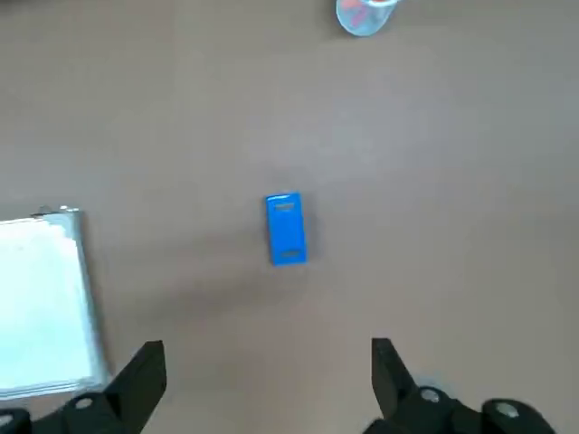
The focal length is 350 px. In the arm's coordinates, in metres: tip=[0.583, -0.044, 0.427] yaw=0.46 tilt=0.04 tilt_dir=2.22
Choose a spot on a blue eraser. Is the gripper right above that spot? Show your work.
Blue eraser: pixel (288, 249)
Spot straight below the gripper: (288, 236)
Gap right in the picture ≈ 0.000 m
Gap up in the picture ≈ -0.020 m
Picture right, in the arm's axes = (cos(yaw), sin(yaw)) = (cos(0.46), sin(0.46)) = (0.896, 0.444)
Picture up, in the arm's axes = (-sin(yaw), cos(yaw)) = (-0.444, 0.896)
Move = gap right × picture right + gap up × picture up = 0.000 × (0.896, 0.444) + (-0.020) × (-0.444, 0.896) = (0.009, -0.018) m
Target = tip + move = (0.583, -0.044) + (0.009, -0.018) = (0.592, -0.062) m
Length of the move = √(0.009² + (-0.018)²) = 0.02012 m
Lined up (within 0.02 m)? 0.02012 ≥ 0.02, so no
